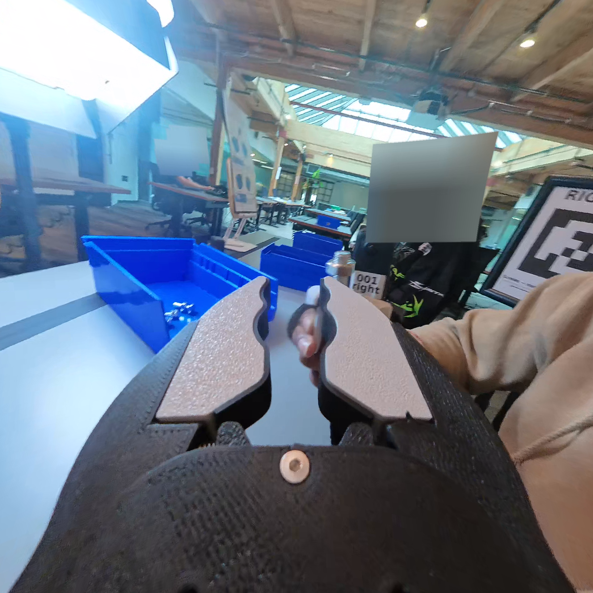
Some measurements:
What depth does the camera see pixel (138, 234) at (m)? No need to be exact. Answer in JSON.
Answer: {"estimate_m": 3.5}
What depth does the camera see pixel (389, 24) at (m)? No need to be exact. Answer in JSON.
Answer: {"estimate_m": 3.4}
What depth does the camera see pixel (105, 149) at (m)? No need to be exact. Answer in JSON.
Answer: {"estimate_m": 4.4}
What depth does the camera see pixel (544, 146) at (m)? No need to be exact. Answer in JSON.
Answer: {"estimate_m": 5.0}
